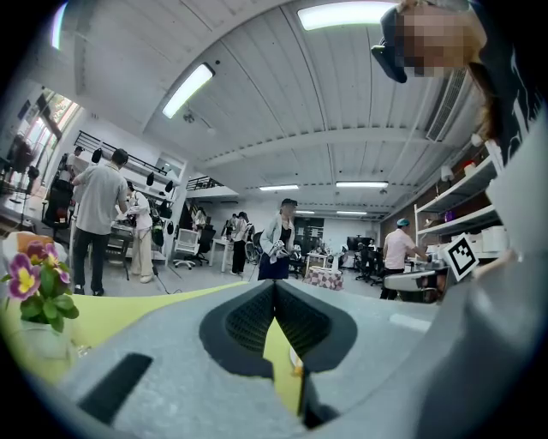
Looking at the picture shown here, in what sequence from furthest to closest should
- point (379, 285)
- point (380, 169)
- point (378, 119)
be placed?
point (379, 285) > point (380, 169) > point (378, 119)

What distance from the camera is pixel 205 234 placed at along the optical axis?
347.5cm

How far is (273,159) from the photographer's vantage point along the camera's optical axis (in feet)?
9.977

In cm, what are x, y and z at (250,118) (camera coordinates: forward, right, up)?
(192.3, -42.0, 172.0)

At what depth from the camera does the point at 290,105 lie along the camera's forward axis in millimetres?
1580

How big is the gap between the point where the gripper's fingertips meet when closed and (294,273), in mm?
4107

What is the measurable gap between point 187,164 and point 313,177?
11.784 feet

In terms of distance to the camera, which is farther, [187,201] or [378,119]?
[187,201]

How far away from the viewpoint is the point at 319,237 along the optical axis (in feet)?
15.766

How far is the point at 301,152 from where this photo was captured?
260.2 centimetres

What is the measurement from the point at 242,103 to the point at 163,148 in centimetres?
242.5

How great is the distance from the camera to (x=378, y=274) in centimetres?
302.4

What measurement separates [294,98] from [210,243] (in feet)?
13.211

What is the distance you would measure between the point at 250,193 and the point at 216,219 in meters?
1.883

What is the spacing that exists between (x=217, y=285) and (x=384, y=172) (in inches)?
176.99

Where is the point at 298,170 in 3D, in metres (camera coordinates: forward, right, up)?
(3.322, 0.640, 1.258)

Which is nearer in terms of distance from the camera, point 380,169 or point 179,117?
point 179,117

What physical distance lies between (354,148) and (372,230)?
382.4 cm

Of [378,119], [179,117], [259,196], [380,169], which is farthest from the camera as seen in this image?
[259,196]

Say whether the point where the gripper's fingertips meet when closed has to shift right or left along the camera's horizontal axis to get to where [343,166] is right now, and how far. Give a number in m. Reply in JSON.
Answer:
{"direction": "right", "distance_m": 1.650}

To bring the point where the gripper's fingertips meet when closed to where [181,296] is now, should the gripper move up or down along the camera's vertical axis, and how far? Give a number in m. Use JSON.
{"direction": "down", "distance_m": 0.186}

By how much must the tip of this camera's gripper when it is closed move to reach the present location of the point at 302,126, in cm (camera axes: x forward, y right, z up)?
(184.0, 48.0, 162.6)

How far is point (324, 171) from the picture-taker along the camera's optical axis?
3.125m

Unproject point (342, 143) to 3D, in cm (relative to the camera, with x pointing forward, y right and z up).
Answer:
(211.1, 130.8, 140.6)

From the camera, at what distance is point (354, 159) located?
2.456 m

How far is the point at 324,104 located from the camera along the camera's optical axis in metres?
1.451
